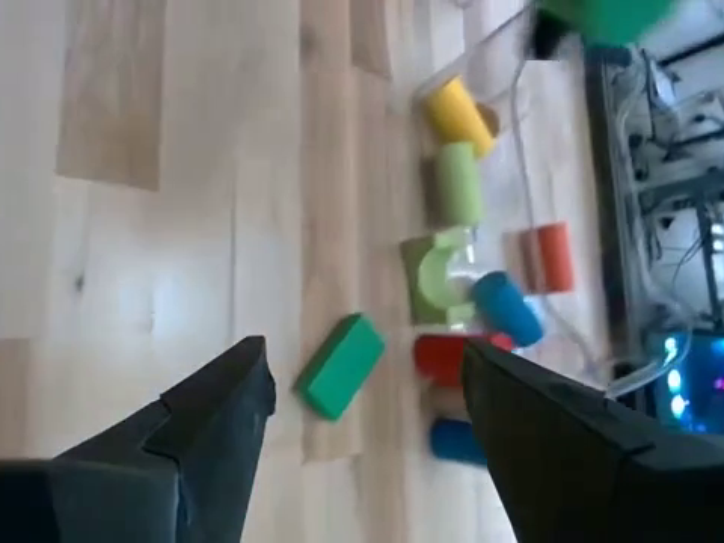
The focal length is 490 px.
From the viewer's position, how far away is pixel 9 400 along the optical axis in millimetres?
187

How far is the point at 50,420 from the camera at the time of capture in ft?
0.641

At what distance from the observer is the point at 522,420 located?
0.084 metres

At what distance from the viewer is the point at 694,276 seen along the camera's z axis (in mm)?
2890

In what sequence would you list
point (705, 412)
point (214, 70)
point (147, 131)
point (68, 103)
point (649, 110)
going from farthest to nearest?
point (649, 110) → point (705, 412) → point (214, 70) → point (147, 131) → point (68, 103)

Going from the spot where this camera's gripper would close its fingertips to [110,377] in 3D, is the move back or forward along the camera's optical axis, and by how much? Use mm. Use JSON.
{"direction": "forward", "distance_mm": 104}

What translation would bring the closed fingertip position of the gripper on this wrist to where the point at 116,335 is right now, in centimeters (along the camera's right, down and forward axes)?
(-11.6, 1.1, 10.8)

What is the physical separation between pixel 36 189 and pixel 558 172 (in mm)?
476

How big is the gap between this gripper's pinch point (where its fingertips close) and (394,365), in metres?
0.228

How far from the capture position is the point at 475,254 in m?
0.410

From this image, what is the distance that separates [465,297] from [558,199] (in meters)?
0.195

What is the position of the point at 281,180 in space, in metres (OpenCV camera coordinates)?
(-0.048, -0.054, 0.290)

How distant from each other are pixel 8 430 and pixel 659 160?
3734 mm

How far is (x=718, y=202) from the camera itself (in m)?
2.849

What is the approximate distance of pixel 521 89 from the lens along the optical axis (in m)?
0.494

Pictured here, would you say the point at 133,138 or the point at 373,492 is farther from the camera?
the point at 373,492

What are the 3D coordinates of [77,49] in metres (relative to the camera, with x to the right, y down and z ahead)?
(-0.135, -0.106, 0.222)

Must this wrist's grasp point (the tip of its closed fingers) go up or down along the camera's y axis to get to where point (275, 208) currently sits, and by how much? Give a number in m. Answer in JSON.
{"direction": "up", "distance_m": 0.056}

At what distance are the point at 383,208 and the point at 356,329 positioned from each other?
0.095 metres

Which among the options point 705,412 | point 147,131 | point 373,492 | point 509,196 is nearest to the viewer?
point 147,131

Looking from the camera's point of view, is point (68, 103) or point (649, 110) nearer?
point (68, 103)

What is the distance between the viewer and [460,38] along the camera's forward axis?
436 mm

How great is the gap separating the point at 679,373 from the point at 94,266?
2.972 metres

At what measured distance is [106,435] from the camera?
0.200 feet

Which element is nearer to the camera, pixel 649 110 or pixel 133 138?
pixel 133 138

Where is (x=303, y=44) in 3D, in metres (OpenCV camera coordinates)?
(-0.038, -0.147, 0.316)

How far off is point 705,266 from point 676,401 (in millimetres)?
814
